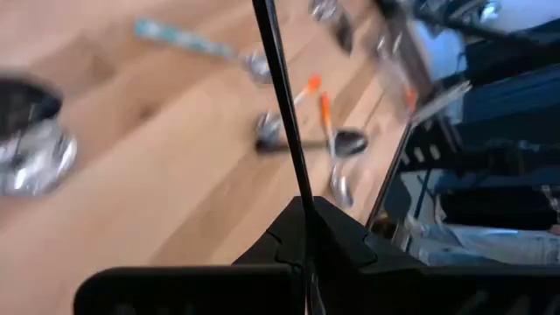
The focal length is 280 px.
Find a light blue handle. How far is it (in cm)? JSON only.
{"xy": [150, 30], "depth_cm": 26.8}
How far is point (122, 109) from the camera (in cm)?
24.1
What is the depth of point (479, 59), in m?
0.59
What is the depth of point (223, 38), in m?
0.32
